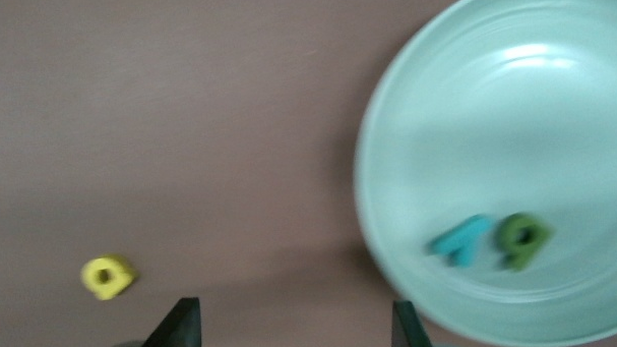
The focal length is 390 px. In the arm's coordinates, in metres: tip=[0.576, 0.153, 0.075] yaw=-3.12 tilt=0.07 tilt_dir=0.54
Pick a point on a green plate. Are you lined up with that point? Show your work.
Green plate: at (566, 109)
Spot straight below the gripper: (313, 249)
Offset right in the image ~ 0.141 m
Offset up in the image ~ 0.083 m
Image right, in the arm's axes = (cos(yaw), sin(yaw)) = (cos(-3.12), sin(-3.12)) = (-1.000, -0.022)
Image up, in the arm's axes = (-sin(yaw), cos(yaw)) = (0.022, -1.000)
Move = offset right * image right + offset up * image up = 0.141 * (-1.000, -0.022) + 0.083 * (0.022, -1.000) = (-0.139, -0.086) m
Target = tip + move = (0.576, 0.153) + (-0.139, -0.086) = (0.437, 0.067) m
Distance to move = sqrt((-0.139)**2 + (-0.086)**2) = 0.163 m
Lined up (within 0.02 m)? 0.163 >= 0.02, so no
